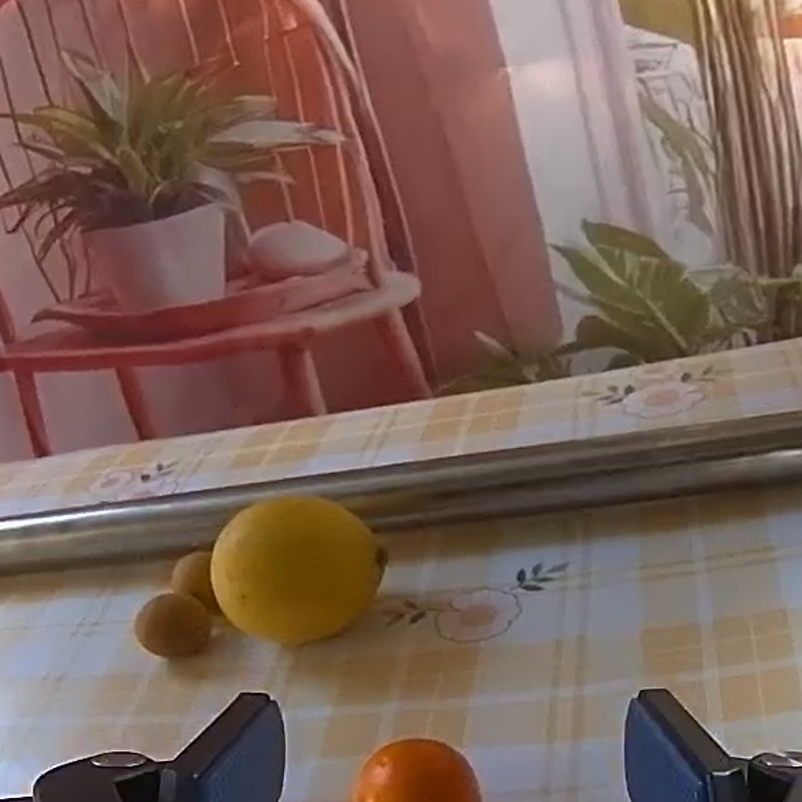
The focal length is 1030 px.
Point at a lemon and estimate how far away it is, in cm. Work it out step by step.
Location: (293, 563)
Endpoints: (215, 545), (375, 594)
Size in pixels = sqrt((375 - 215)^2 + (594 - 545)^2) = 167 px
Real size: about 6.0 cm
Depth = focal length * real size / size in pixels = 1030 * 6.0 / 167 = 37.0 cm
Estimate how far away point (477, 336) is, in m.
0.853
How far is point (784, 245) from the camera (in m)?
0.738
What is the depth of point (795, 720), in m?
0.288
